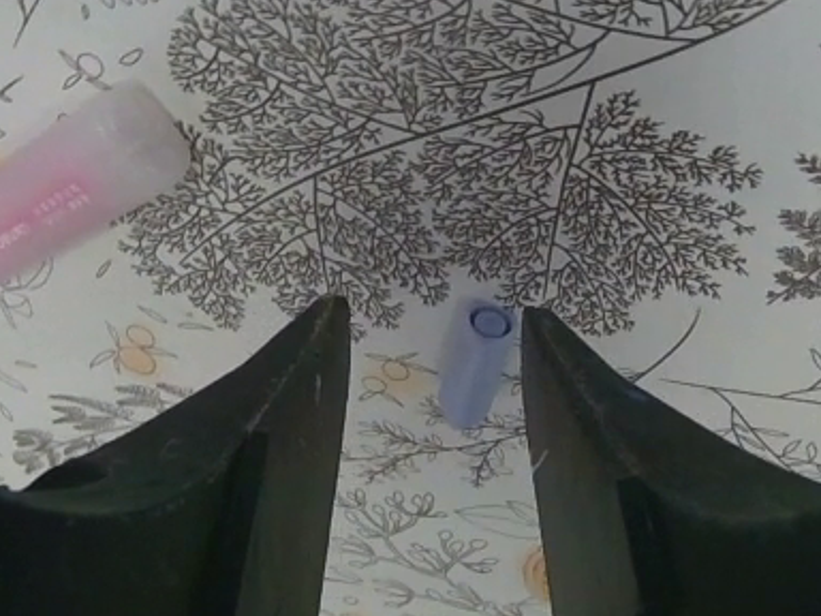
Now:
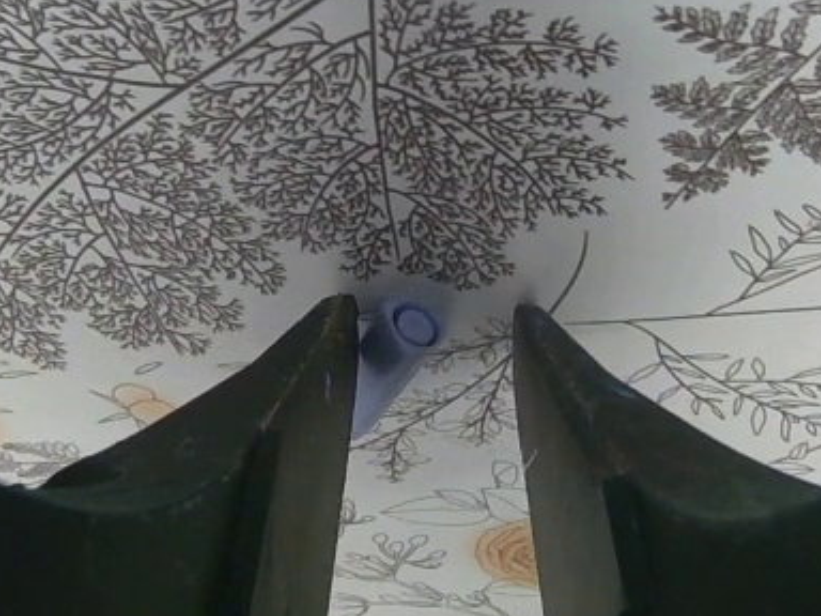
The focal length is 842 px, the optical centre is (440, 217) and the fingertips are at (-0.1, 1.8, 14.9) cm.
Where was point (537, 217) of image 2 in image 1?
[664, 289]
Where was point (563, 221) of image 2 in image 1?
[683, 296]
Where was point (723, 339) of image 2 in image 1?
[788, 420]
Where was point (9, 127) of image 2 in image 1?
[276, 135]
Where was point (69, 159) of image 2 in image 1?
[312, 168]
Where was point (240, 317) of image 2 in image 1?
[398, 319]
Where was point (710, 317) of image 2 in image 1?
[782, 399]
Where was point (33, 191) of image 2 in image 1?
[273, 186]
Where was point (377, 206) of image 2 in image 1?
[540, 254]
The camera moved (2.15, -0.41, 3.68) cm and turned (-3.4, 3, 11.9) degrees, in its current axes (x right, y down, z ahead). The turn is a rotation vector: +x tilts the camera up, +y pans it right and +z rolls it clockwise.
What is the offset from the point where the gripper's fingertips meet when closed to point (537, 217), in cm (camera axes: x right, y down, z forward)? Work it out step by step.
In image 1: (664, 289)
Lens distortion: small
Without the rotation = (664, 289) rotated by (3.4, -3, -11.9) degrees = (622, 196)
Shift in x = 622 - 537 = 85 px
Pixels from centre = 622 - 440 = 182 px
Depth = (focal length · move right - pixels from centre · move ahead) / shift = (842 · 2.15 - 182 · 3.68) / 85 = (1810.3 - 669.76) / 85 = 1140.54 / 85 = 13.4 cm
Right of the camera = (x - centre x) · depth / focal length = (537 - 440) · 13.4 / 842 = 1.5 cm
Down from the camera = (y - centre y) · depth / focal length = (217 - 217) · 13.4 / 842 = 0.0 cm
From the fingertips = (right, down, depth) - fingertips = (1.5, 0.0, 13.4) - (-0.1, 1.8, 14.9) = (1.6, -1.8, -1.5) cm
Is that point where the fingertips would close? no
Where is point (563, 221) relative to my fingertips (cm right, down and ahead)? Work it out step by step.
In image 1: (683, 296)
Lens distortion: small
Without the rotation = (683, 296) rotated by (3.4, -3, -11.9) degrees = (641, 199)
Shift in x = 641 - 563 = 78 px
Pixels from centre = 641 - 440 = 201 px
Depth = (focal length · move right - pixels from centre · move ahead) / shift = (842 · 2.15 - 201 · 3.68) / 78 = (1810.3 - 739.68) / 78 = 1070.62 / 78 = 13.7 cm
Right of the camera = (x - centre x) · depth / focal length = (563 - 440) · 13.7 / 842 = 2.0 cm
Down from the camera = (y - centre y) · depth / focal length = (221 - 217) · 13.7 / 842 = 0.1 cm
From the fingertips = (right, down, depth) - fingertips = (2.0, 0.1, 13.7) - (-0.1, 1.8, 14.9) = (2.1, -1.7, -1.2) cm
Is that point where the fingertips would close? no
